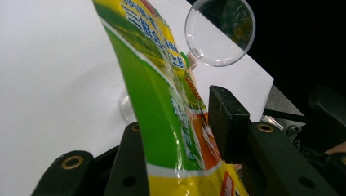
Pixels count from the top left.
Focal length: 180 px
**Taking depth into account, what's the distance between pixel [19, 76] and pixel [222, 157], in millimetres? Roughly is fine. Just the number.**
269

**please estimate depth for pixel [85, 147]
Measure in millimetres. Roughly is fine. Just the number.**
224

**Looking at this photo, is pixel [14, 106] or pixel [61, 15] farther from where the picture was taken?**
pixel [61, 15]

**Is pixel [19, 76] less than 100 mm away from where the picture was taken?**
Nope

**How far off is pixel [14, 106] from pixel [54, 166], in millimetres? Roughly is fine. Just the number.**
218

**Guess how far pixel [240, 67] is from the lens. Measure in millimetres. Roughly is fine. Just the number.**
426

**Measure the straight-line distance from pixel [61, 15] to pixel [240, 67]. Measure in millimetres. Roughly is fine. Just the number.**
376

